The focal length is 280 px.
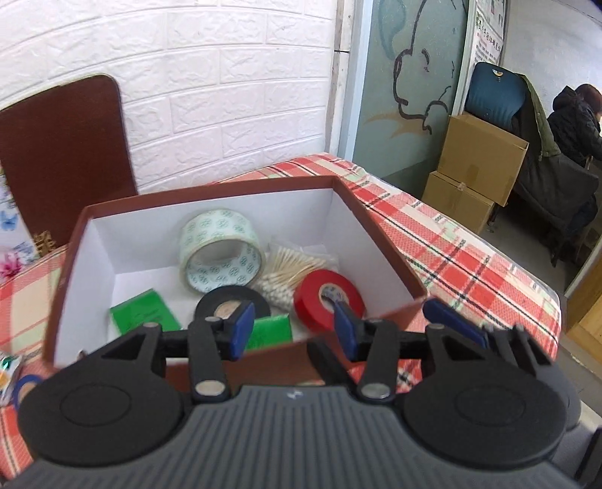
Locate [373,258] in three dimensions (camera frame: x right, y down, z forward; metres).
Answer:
(0.076, 0.016, 0.259)

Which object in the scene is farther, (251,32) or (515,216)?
(515,216)

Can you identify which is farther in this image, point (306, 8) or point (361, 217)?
point (306, 8)

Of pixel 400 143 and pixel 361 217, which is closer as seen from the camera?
pixel 361 217

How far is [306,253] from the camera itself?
328 mm

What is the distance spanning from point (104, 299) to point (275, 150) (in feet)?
1.546

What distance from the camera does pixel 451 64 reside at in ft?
3.011

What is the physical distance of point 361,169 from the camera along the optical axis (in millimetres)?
553

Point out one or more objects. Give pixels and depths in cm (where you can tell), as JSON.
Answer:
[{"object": "brown box", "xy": [376, 225], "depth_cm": 25.0}, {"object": "patterned clear tape roll", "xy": [220, 256]}, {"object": "blue tape roll", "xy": [20, 385]}, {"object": "seated person", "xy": [572, 120]}, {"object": "black tape roll", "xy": [229, 301]}, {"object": "brown board", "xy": [63, 150], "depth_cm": 28.4}]

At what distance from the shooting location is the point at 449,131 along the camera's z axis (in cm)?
100.3

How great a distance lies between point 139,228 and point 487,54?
1944 millimetres

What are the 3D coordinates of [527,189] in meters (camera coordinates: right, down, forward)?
(1.204, -0.268, 1.043)

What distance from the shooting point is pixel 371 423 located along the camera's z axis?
49mm

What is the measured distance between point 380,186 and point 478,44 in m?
1.298

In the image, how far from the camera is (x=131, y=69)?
309 mm

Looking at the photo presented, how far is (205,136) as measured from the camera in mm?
469

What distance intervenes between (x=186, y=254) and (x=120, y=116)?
26.0cm

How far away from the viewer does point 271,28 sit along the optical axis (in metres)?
0.420
